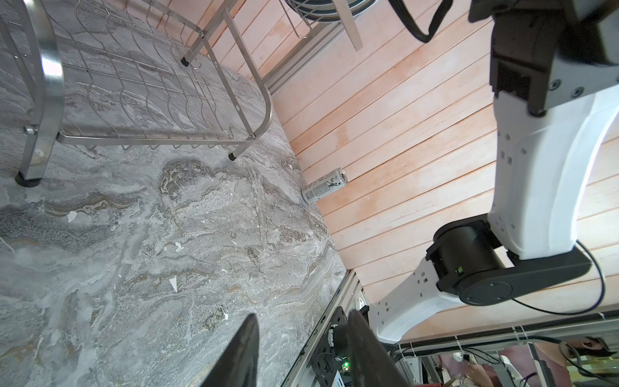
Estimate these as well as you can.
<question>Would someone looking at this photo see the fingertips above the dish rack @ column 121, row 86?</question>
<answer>No.</answer>
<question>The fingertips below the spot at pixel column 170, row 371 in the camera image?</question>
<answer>No.</answer>
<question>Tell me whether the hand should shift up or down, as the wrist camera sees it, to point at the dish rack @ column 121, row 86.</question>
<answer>Up.</answer>
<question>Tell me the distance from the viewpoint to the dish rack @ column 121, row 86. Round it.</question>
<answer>Roughly 35 centimeters.</answer>
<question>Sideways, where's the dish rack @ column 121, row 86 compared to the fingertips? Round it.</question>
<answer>29 centimeters to the left.</answer>
